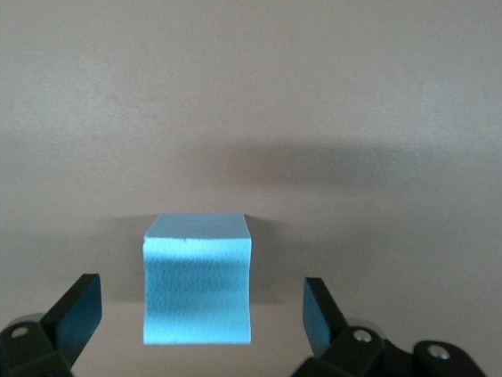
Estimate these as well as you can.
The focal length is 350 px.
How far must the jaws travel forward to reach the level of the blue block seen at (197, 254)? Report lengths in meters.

0.019 m

